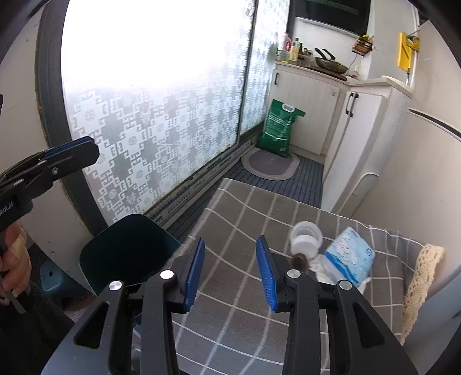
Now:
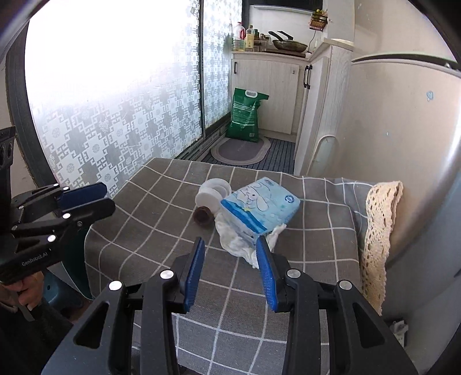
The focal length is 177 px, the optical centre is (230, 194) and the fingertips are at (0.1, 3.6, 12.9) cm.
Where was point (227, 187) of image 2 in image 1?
[315, 231]
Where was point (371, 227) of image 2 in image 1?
[416, 279]
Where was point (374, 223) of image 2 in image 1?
[420, 277]
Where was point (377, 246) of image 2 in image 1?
[417, 294]
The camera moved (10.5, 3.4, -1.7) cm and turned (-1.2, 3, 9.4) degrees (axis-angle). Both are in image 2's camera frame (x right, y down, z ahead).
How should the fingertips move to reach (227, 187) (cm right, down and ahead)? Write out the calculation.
Match in image 1: (315, 231)
Lens distortion: too large to triangulate
Depth ~ 21.4 cm
Right of the camera = (x - centre x) * depth / focal length = (227 - 230) * 21.4 / 177 = -0.4 cm
Down from the camera = (y - centre y) * depth / focal length = (187 - 194) * 21.4 / 177 = -0.8 cm
Offset = (right, down, depth) - fingertips = (-0.4, -0.8, 21.4) - (0.1, 3.6, 12.9) = (-0.5, -4.4, 8.5) cm
Would closing now pinch that exact spot? no
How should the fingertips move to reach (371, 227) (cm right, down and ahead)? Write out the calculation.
Match in image 1: (416, 279)
Lens distortion: too large to triangulate
Depth ~ 13.9 cm
Right of the camera ~ 14.9 cm
Down from the camera ~ 3.4 cm
Offset = (right, down, depth) - fingertips = (14.9, 3.4, 13.9) - (0.1, 3.6, 12.9) = (14.8, -0.2, 1.0) cm
Would closing now pinch that exact spot? no
